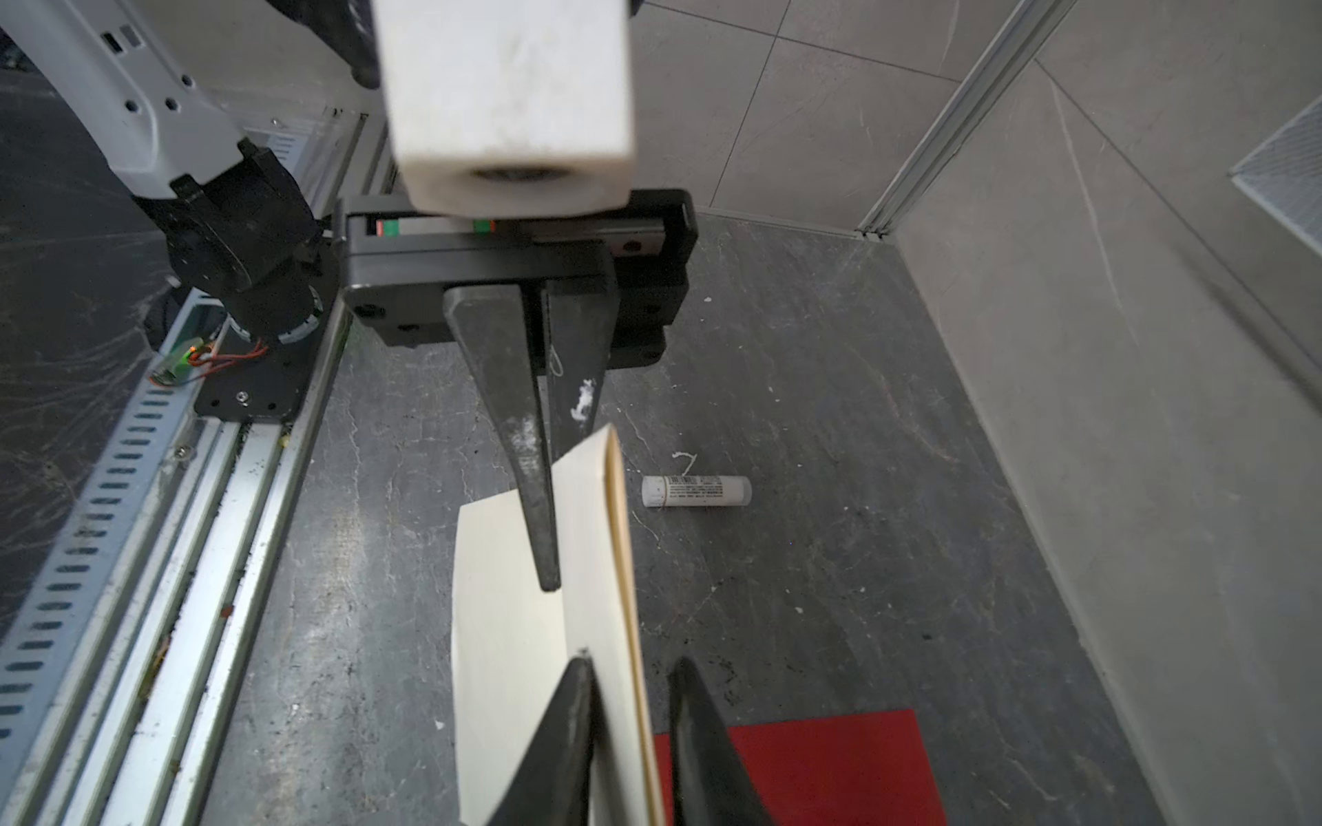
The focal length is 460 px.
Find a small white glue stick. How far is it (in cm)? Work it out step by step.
Location: (696, 493)
Endpoints: (640, 492), (751, 490)
Size in the image = √((751 − 640)² + (492 − 490)²) = 111 px
True size ≈ 10.2 cm
Depth = focal length × true size ÷ size in the image = 460 × 10.2 ÷ 111 = 42.3 cm
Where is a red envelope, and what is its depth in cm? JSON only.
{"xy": [823, 768], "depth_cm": 34.4}
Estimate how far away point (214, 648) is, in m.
0.310
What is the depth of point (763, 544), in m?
0.422
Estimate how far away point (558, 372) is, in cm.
12.9
